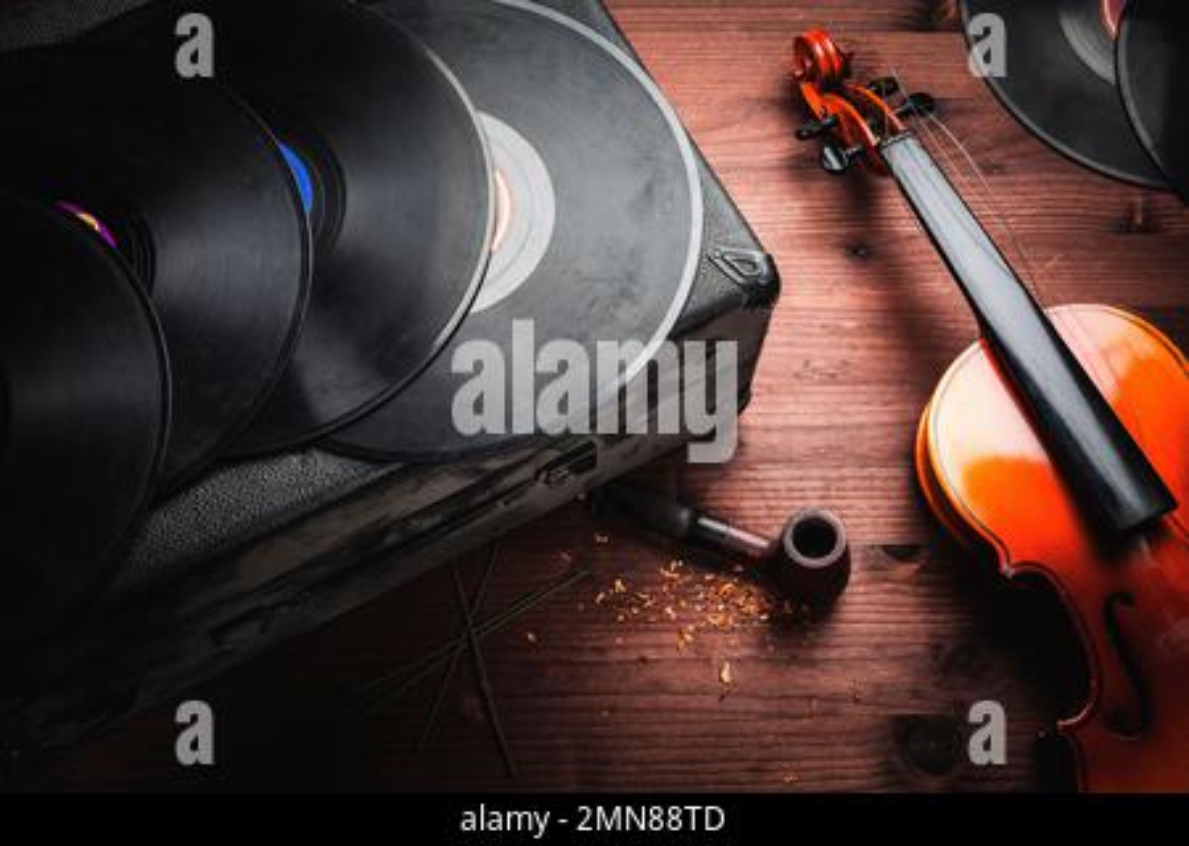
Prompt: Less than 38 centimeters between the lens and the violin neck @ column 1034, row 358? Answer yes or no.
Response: no

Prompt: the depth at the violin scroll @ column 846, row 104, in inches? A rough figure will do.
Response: 40 inches

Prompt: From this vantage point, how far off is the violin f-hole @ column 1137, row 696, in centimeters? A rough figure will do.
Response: 91 centimeters

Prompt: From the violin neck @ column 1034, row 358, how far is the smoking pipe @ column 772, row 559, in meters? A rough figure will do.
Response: 0.19 meters

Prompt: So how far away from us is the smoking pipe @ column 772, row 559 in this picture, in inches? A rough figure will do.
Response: 39 inches

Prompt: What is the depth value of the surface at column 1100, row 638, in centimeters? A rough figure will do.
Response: 91 centimeters

